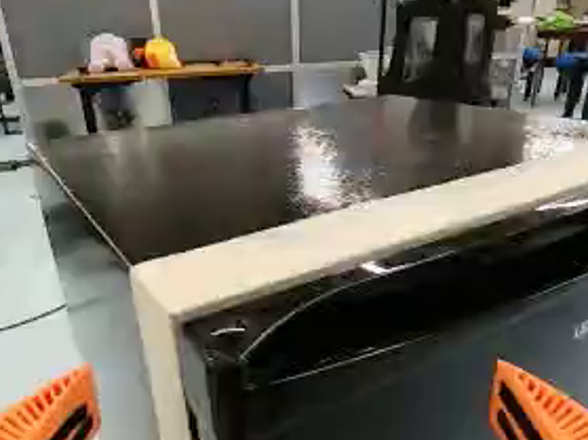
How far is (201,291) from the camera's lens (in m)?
0.19

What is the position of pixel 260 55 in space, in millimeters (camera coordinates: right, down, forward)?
(-210, -1010, 3213)

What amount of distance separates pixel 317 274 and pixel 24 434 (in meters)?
0.11

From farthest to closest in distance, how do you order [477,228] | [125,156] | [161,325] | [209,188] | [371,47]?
[371,47]
[125,156]
[209,188]
[477,228]
[161,325]

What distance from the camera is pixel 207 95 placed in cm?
313.9

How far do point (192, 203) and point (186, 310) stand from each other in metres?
0.12

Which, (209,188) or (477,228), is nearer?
(477,228)

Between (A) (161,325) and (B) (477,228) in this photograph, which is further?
(B) (477,228)

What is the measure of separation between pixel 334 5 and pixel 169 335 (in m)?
3.42

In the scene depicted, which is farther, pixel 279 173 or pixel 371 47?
pixel 371 47

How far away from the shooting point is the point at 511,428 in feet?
0.54

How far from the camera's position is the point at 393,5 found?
2.57 meters

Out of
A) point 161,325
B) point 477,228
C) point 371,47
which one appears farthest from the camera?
point 371,47

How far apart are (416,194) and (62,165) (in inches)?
10.22

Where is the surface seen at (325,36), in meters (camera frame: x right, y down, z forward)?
(0.201, -1.168, 3.343)

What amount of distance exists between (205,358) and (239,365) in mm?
11

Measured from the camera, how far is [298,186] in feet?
1.01

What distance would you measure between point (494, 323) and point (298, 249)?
0.295ft

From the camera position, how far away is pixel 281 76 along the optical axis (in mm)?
3307

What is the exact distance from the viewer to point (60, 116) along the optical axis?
2932mm

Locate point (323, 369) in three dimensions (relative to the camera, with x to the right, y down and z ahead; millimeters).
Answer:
(10, 51, 168)

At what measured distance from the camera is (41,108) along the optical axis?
2882 mm

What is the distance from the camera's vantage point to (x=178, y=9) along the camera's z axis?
115.84 inches
